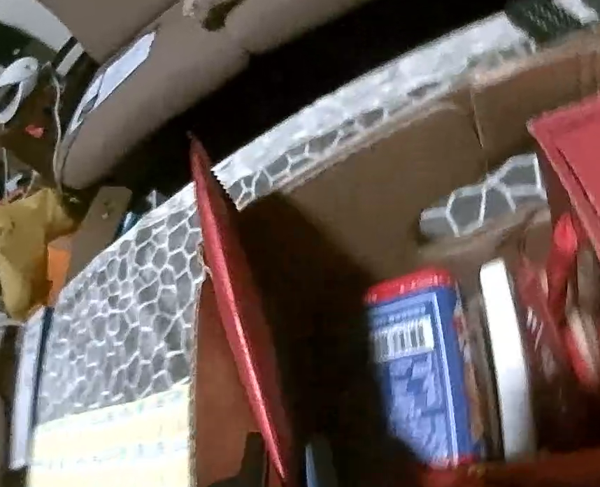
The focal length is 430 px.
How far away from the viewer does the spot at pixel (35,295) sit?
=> Its depth is about 103 centimetres.
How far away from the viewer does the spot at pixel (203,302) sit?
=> Its depth is about 17 centimetres.
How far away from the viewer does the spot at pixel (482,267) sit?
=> Its depth is about 20 centimetres.
